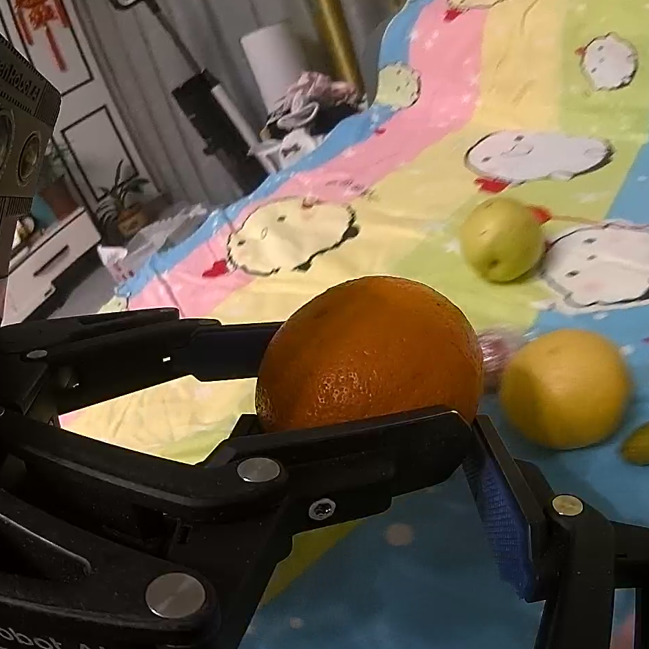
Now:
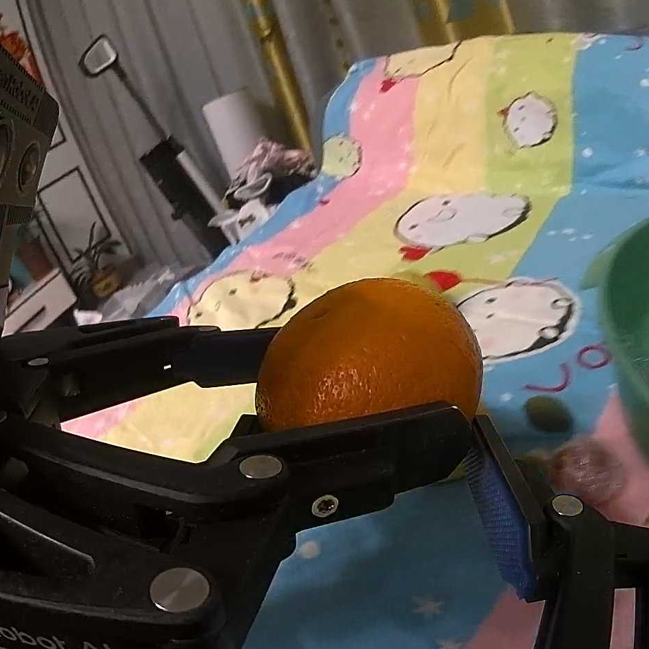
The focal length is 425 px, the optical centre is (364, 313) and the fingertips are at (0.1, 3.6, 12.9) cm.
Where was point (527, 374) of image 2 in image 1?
[645, 325]
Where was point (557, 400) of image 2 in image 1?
out of view
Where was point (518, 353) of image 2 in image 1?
[630, 301]
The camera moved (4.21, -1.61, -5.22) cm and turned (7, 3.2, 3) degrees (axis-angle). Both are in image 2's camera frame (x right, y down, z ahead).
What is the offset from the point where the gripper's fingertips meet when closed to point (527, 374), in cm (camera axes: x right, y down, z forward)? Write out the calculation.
In image 1: (645, 325)
Lens distortion: too large to triangulate
Depth by eye ≈ 26.3 cm
Right of the camera ≈ 10.7 cm
Down from the camera ≈ 4.0 cm
Offset = (right, down, depth) - fingertips = (10.7, 4.0, 26.3) - (0.1, 3.6, 12.9) = (10.6, 0.4, 13.4) cm
Would the fingertips close on that exact spot? no
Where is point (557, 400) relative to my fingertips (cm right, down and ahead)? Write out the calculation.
In image 1: out of view, so can't triangulate
Depth by eye ≈ 21.7 cm
Right of the camera ≈ 10.8 cm
Down from the camera ≈ 4.9 cm
Offset = (right, down, depth) - fingertips = (10.8, 4.9, 21.7) - (0.1, 3.6, 12.9) = (10.7, 1.3, 8.8) cm
Would the fingertips close on that exact spot? no
